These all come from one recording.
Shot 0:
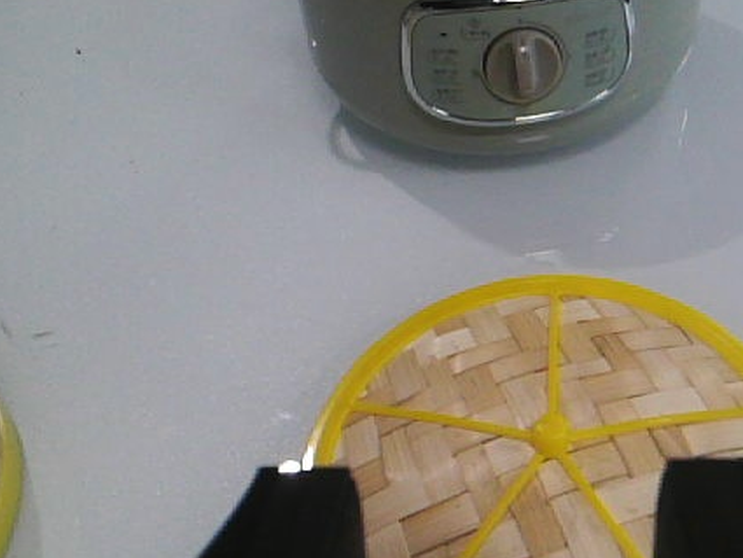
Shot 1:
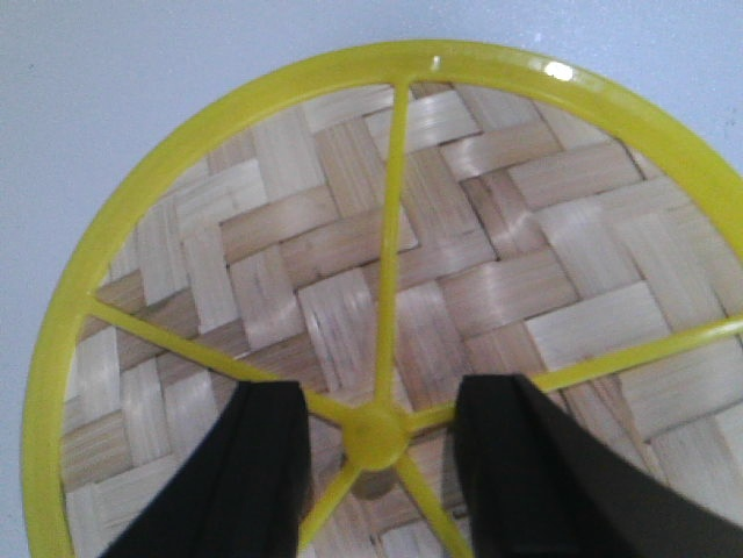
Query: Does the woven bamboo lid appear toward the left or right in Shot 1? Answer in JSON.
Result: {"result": "right"}
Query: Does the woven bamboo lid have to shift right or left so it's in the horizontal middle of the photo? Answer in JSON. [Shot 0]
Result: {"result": "left"}
